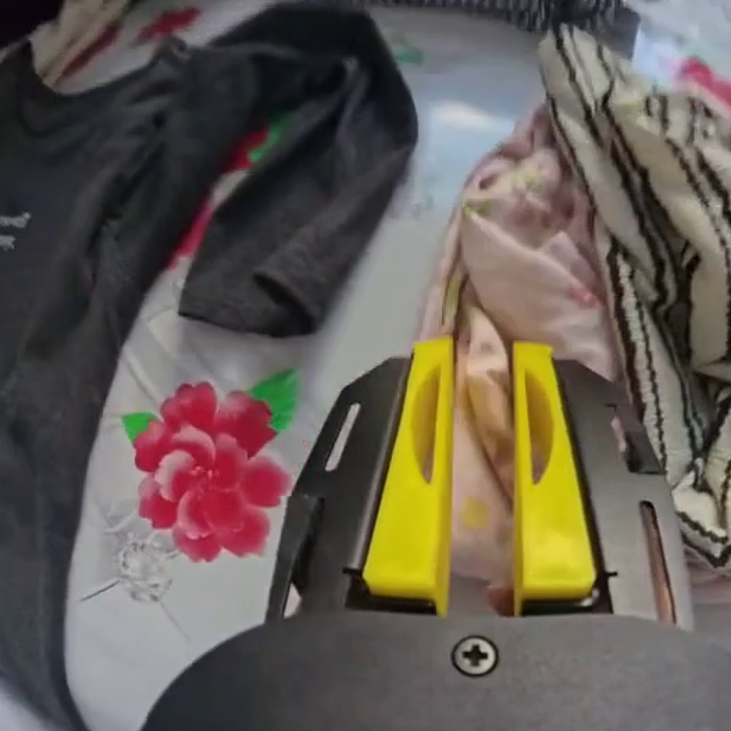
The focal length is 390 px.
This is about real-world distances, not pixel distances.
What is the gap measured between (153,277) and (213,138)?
9.3 centimetres

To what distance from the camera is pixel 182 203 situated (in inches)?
8.22

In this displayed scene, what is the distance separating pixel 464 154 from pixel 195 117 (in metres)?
0.178

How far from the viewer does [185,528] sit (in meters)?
0.172

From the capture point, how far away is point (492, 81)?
0.236 metres

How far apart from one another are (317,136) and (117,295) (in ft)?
0.480

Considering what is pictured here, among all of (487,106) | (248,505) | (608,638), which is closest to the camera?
(608,638)

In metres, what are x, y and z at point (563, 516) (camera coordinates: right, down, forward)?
(0.035, 0.028, 0.061)

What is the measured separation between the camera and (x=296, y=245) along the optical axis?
18.5 cm

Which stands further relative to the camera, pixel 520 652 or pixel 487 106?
pixel 487 106

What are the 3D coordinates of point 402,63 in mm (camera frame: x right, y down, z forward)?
(16, -233, 249)

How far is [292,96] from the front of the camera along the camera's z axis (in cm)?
23.5

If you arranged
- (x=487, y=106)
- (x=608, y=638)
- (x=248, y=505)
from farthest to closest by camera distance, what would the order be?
(x=487, y=106), (x=248, y=505), (x=608, y=638)

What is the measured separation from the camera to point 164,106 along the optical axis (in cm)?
22.3

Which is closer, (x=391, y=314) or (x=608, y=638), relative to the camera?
(x=608, y=638)

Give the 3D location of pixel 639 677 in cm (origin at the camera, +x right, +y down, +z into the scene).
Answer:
(3.3, 4.2, 3.3)

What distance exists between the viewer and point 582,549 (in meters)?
0.055

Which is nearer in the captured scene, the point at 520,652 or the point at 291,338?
the point at 520,652

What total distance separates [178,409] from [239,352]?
42 mm

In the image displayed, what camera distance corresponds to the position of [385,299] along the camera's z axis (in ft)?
0.633

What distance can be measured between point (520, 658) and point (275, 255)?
18.1 cm

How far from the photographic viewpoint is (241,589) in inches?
6.35

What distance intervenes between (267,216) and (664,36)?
0.487 meters
